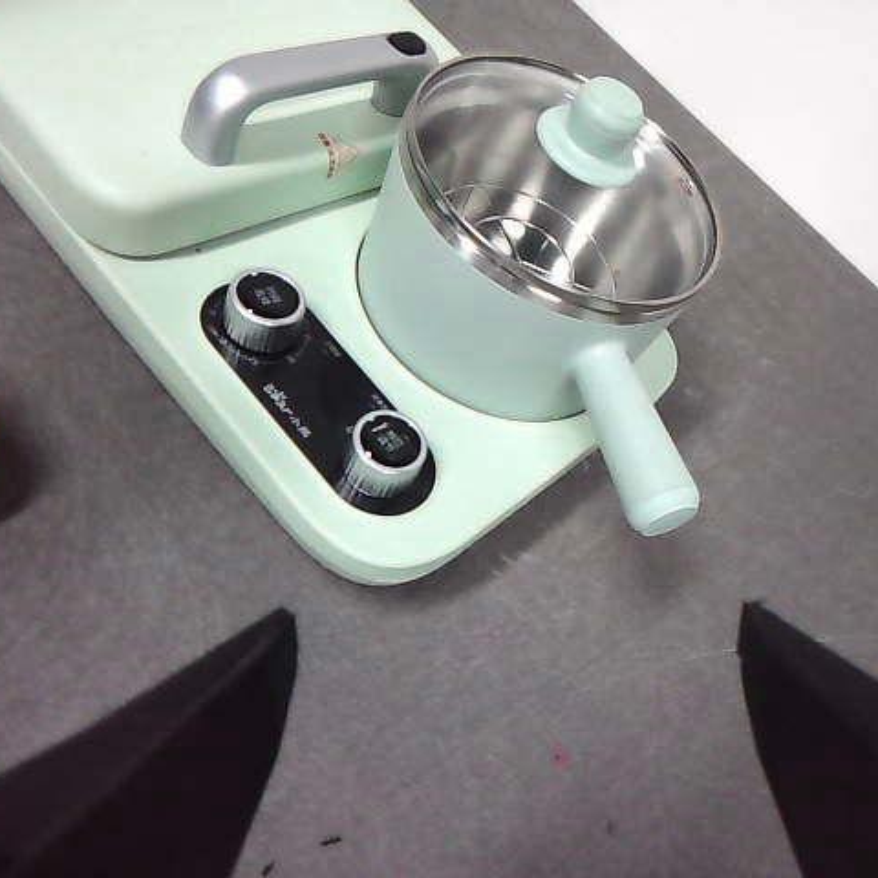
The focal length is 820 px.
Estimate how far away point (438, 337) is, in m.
0.370
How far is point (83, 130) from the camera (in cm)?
34.8
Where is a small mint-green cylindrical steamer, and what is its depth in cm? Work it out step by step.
Location: (595, 209)
Opposite edges: (359, 280), (682, 303)
Size in pixels = sqrt((682 - 359)**2 + (303 - 280)**2) = 324 px
True size ~ 15.3 cm
Depth = focal length * true size / size in pixels = 820 * 15.3 / 324 = 38.7 cm
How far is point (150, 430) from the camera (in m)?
0.383
